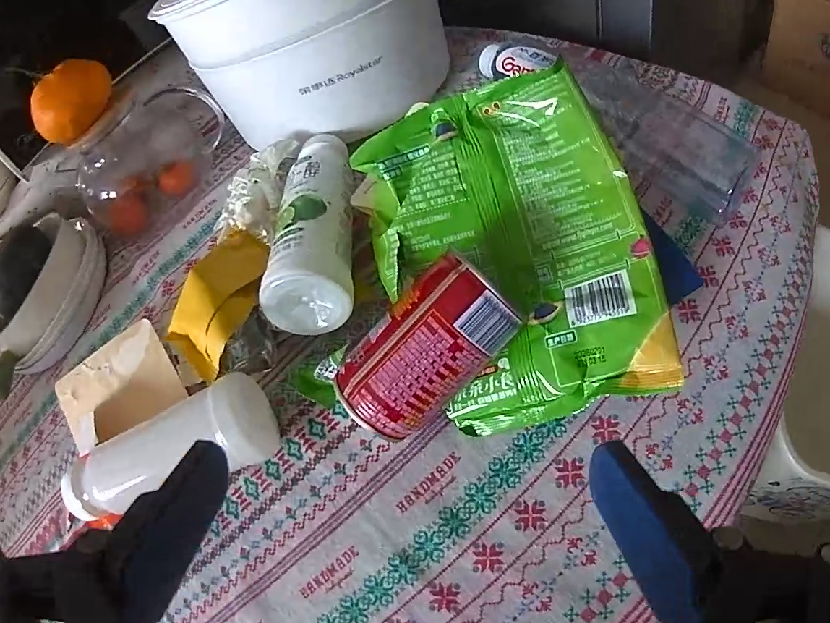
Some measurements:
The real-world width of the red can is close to 4 cm.
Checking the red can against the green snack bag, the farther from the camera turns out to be the green snack bag.
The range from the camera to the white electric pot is 26 cm.
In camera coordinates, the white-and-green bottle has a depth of 23 cm.
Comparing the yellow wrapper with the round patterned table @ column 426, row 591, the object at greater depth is the yellow wrapper.
